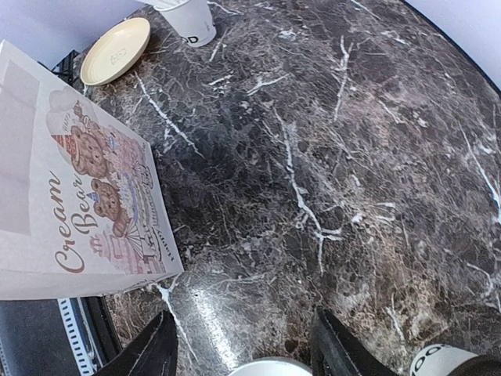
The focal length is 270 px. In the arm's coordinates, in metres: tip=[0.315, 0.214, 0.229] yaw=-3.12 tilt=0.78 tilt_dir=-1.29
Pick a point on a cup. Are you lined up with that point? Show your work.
Cup: at (190, 17)
Where the gripper would land if it went straight down: (291, 288)
Error right in the picture ≈ -0.125 m
Error up in the picture ≈ 0.406 m
Picture right, in the arm's axes = (cos(yaw), sin(yaw)) = (cos(-3.12), sin(-3.12)) = (-1.000, -0.022)
Picture up, in the arm's axes = (-sin(yaw), cos(yaw)) = (0.022, -1.000)
Move = error right * picture right + error up * picture up = -0.125 * (-1.000, -0.022) + 0.406 * (0.022, -1.000) = (0.134, -0.403) m
Goal = tip + move = (0.315, 0.214) + (0.134, -0.403) = (0.449, -0.189) m
Length of the move = sqrt(0.134^2 + (-0.403)^2) = 0.425 m
Lined up (within 0.02 m)? 0.425 >= 0.02, so no
